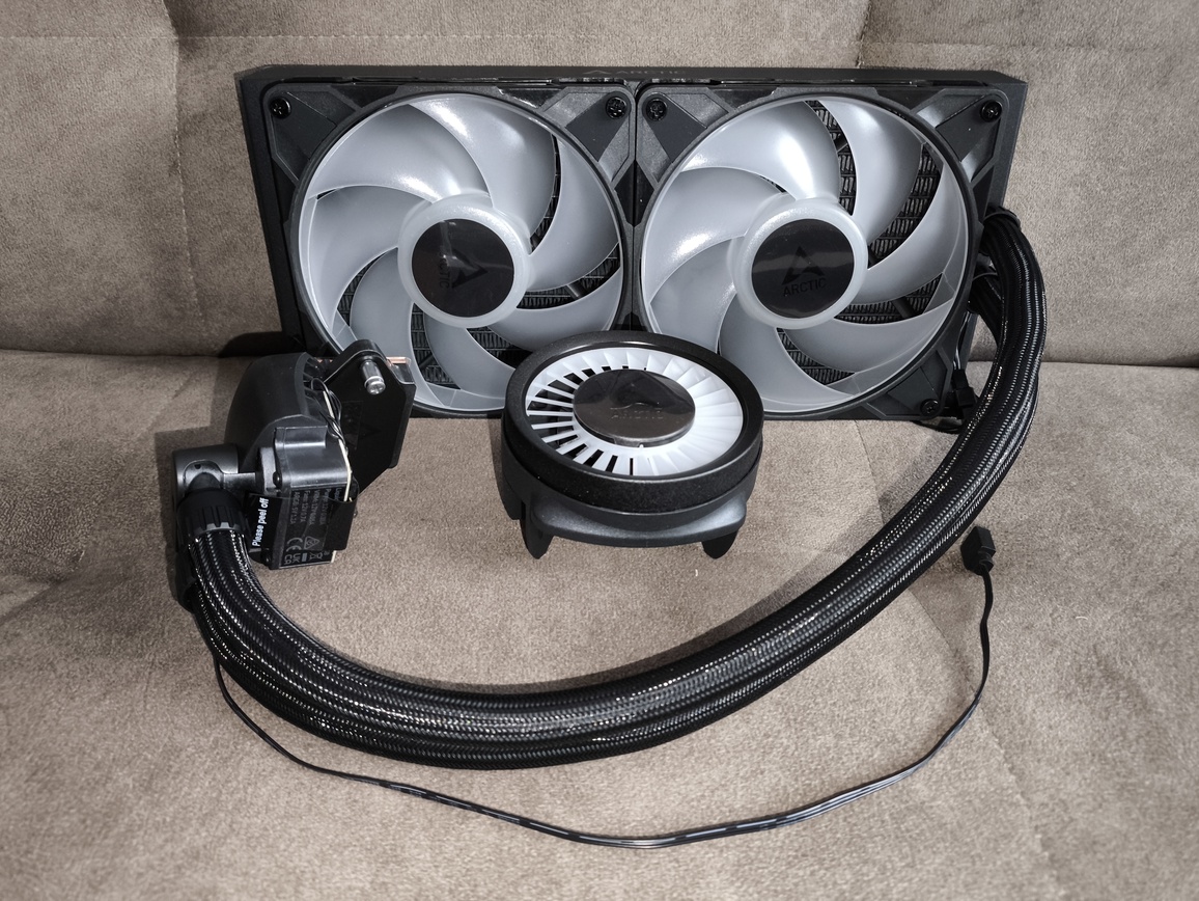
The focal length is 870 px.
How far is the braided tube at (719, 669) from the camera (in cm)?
31.4
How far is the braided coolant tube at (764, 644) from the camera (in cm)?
31.4
